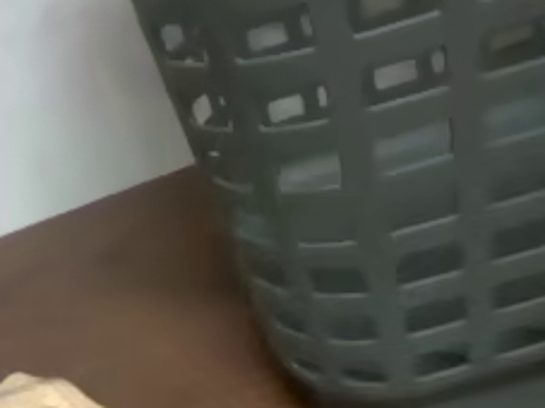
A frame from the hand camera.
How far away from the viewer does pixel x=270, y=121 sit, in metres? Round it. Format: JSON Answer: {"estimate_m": 0.25}
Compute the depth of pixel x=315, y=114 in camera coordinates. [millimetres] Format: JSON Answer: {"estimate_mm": 249}
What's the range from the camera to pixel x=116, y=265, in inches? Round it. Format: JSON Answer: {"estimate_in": 21}
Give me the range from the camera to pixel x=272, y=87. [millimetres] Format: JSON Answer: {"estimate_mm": 228}
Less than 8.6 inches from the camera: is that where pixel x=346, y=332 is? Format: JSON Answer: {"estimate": false}
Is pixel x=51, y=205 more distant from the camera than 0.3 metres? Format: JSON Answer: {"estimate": true}
